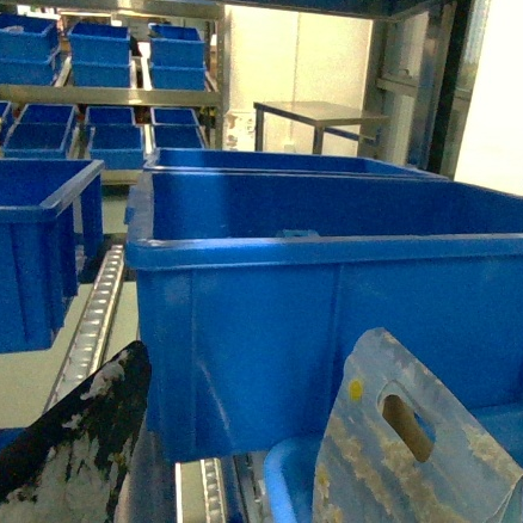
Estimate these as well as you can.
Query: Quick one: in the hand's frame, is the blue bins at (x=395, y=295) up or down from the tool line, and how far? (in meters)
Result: down: 0.145 metres
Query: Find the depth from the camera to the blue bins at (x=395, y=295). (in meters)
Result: 0.358 metres
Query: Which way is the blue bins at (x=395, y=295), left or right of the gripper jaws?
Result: right
